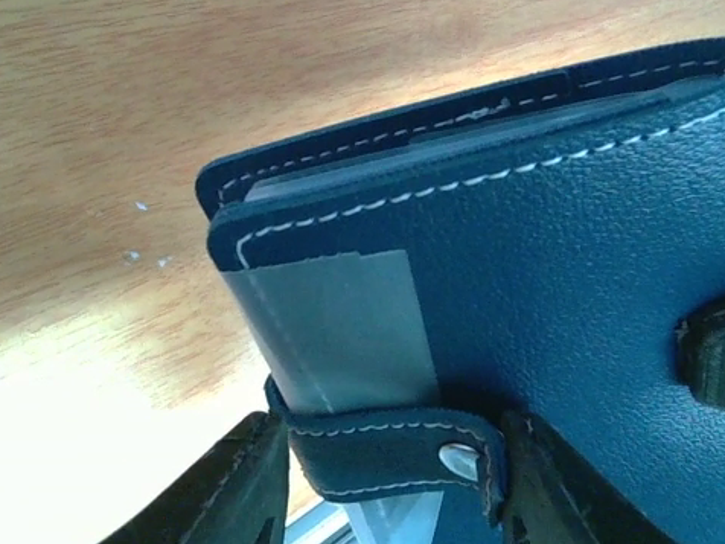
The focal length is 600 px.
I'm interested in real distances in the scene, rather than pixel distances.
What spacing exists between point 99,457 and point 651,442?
0.139 metres

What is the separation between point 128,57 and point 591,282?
0.136 metres

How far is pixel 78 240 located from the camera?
0.157 meters

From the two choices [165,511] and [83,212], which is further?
[83,212]

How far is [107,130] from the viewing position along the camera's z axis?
15.7 centimetres

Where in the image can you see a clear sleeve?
[341, 316]

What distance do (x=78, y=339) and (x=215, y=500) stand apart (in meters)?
0.109

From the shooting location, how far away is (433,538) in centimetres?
10.4

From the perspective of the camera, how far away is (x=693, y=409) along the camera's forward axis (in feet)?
0.303

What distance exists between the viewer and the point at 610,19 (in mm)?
280

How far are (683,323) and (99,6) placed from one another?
15.4 cm

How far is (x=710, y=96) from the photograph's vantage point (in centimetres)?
6.5

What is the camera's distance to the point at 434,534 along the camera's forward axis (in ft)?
0.338

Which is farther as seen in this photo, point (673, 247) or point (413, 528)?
point (413, 528)

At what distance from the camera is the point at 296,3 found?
18.4 centimetres

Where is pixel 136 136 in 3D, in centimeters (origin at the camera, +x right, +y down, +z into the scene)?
(-6.1, -3.7, 16.2)

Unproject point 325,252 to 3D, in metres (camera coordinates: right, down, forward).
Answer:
(-0.004, -0.002, 0.074)

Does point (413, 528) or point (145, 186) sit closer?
point (413, 528)
